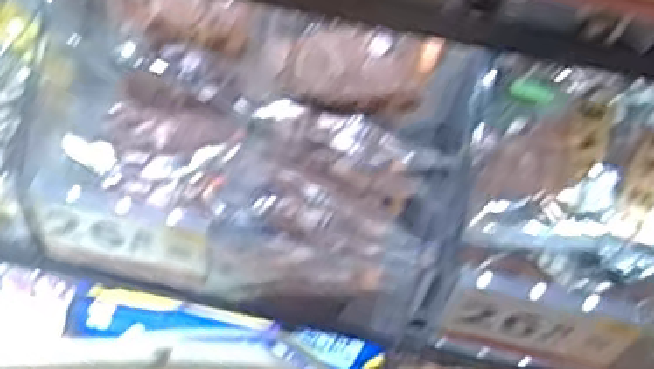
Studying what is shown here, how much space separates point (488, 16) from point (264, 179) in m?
0.195

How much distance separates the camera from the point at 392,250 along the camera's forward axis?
51.5cm

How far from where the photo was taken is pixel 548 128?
54.4 cm

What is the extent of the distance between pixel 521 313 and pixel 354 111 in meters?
0.138

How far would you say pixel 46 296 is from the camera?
68.8 centimetres

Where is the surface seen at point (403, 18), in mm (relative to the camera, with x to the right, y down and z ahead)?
(29, -65, 393)

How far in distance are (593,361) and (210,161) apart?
22.7cm

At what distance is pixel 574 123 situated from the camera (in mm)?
539

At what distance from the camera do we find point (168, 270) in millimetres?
522

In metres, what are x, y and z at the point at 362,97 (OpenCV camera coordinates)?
(0.018, -0.046, 0.526)

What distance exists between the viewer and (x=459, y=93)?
1.856ft

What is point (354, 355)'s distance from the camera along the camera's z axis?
2.294 ft

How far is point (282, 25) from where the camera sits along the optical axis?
502 mm

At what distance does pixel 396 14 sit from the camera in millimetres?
392

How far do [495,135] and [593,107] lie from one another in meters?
0.054

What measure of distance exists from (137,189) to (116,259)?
4.3 centimetres

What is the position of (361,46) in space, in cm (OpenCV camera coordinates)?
(1.7, -7.1, 50.9)
